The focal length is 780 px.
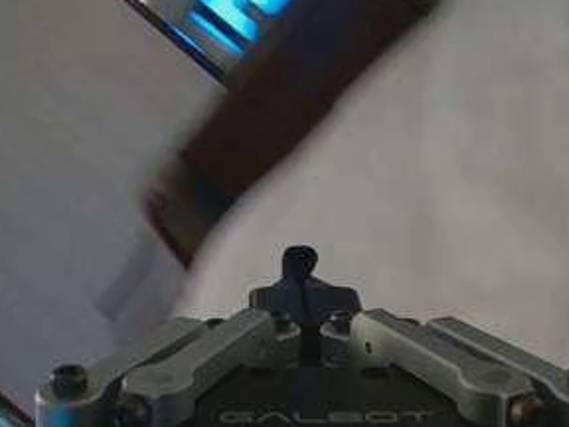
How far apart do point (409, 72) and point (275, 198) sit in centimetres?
34.5

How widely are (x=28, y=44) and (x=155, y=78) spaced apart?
0.66 m

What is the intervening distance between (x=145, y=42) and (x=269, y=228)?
264.6 cm

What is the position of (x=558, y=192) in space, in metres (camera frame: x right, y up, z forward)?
(0.159, 0.013, 0.457)

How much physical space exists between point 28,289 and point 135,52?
1489mm

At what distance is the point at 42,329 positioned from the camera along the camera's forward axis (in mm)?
4317

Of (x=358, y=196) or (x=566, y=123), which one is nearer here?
(x=566, y=123)

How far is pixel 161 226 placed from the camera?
3.11 metres

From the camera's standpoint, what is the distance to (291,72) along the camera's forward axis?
3.05m

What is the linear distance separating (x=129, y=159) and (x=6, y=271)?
3.323ft

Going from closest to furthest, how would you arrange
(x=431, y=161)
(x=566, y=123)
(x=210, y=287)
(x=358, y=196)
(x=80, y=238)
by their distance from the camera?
(x=566, y=123), (x=431, y=161), (x=358, y=196), (x=210, y=287), (x=80, y=238)

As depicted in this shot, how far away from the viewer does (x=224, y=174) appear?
326.5 centimetres

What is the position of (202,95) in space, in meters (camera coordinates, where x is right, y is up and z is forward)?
(-0.391, 0.560, 3.652)

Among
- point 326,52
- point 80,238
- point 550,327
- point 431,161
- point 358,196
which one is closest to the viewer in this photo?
point 550,327

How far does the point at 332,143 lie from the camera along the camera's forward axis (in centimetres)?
125.2

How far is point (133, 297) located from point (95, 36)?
1.35m

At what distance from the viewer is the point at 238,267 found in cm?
116.9

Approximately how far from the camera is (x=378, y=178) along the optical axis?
819mm

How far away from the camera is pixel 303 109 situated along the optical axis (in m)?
3.10

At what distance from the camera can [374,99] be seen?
1.23 metres

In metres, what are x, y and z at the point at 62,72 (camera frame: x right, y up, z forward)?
(-1.093, 0.693, 3.730)
